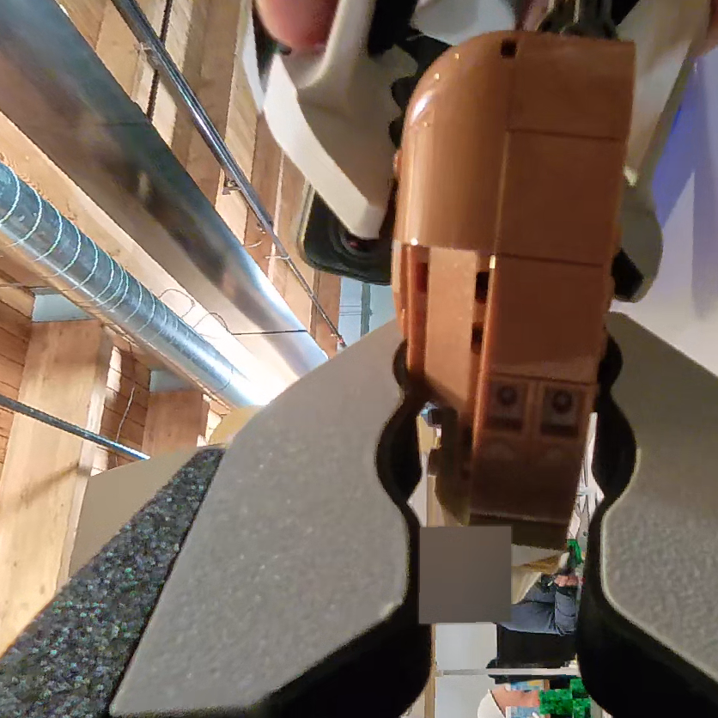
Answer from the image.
Point column 326, row 701 is how far from the camera? Measure in feet.
0.2
Now find how far point column 540, row 8 is from point column 392, row 426. Measure in feet.
0.4
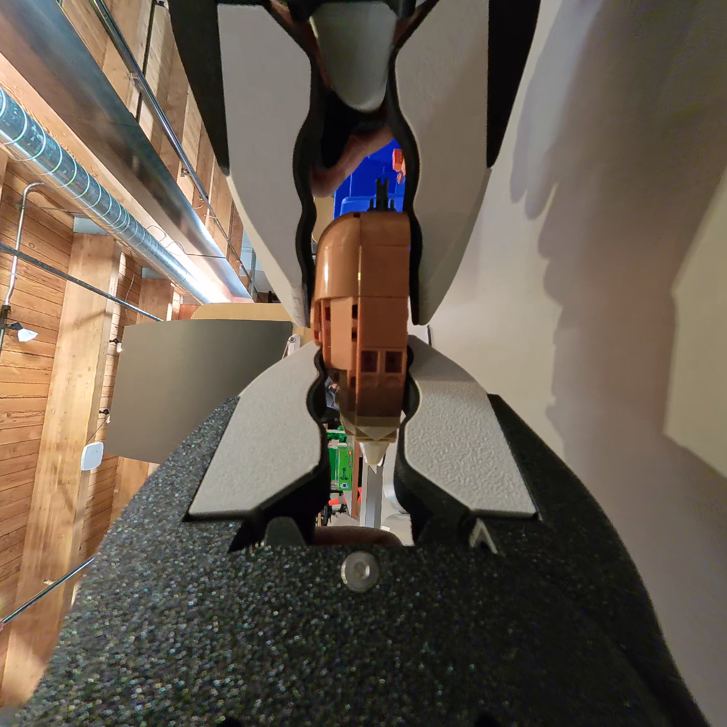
Point column 368, row 36 is how far from the camera? Measure in feet.
0.3
Now find how far point column 423, row 197 is from point column 378, row 540. Measure in feet.
0.4
